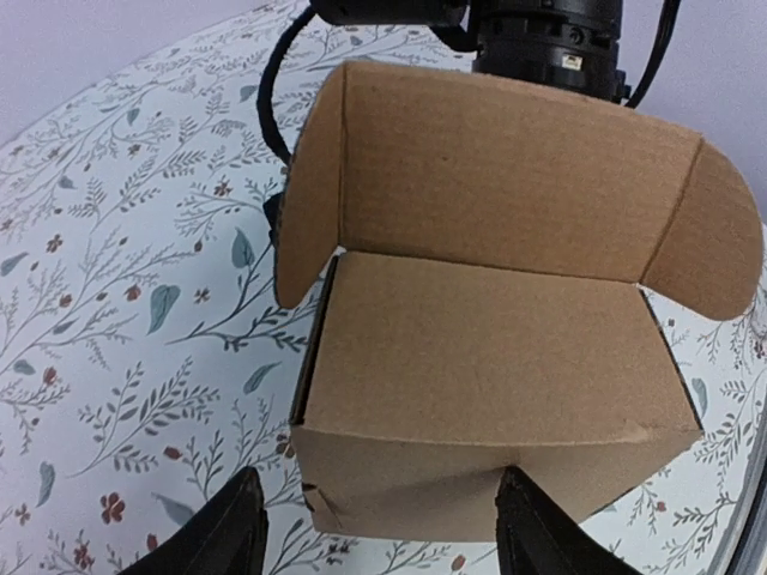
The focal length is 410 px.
Question: Turned upside down by a half turn, would the image show the cardboard at (501, 212) in its left half?
Answer: yes

Question: With columns numbered from the left edge, is the column shift that would bring the flowered table cloth at (150, 352) to the centre positive or negative?
Answer: positive

